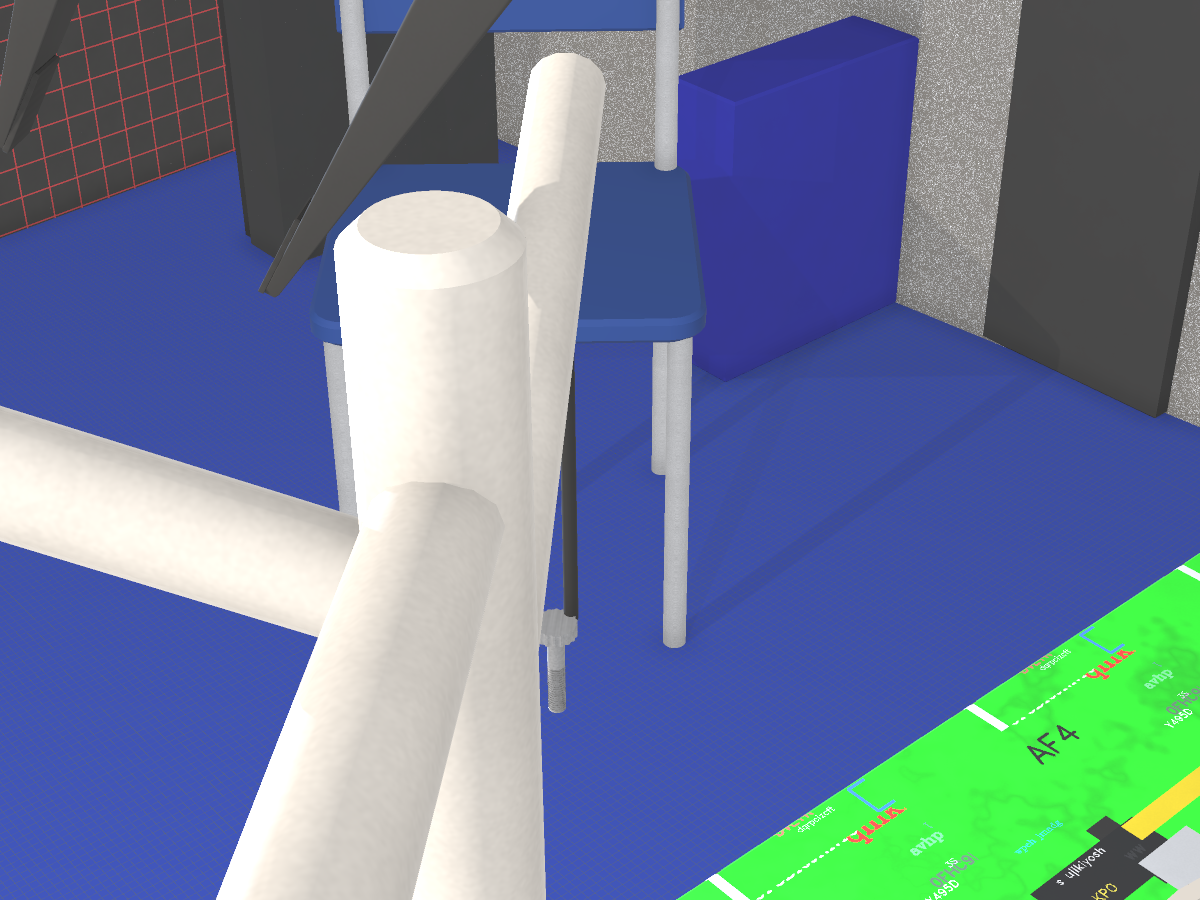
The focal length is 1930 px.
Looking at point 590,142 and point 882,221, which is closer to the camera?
point 590,142

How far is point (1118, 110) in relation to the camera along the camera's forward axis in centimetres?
263.3

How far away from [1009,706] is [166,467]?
704 mm

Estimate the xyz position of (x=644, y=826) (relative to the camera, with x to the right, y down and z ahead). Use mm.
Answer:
(48, 410, 2094)

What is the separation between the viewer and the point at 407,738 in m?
0.129

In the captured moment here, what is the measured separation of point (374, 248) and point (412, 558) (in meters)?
0.025

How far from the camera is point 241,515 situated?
6.65 inches

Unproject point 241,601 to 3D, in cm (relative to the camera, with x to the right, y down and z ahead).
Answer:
(-3.2, 1.3, 17.0)

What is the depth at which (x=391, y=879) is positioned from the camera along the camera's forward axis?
0.118 m

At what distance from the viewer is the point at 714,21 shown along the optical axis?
3.118 meters

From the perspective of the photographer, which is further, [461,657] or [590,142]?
[590,142]

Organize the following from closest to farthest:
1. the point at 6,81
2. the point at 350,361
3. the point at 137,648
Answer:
the point at 350,361 → the point at 6,81 → the point at 137,648

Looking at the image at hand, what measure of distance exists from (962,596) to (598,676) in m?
0.485

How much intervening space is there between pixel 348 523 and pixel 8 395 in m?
2.821

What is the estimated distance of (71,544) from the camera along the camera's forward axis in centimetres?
16.8

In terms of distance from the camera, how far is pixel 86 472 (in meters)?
0.167

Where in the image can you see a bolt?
[555, 641]

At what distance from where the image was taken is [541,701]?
2.270 meters
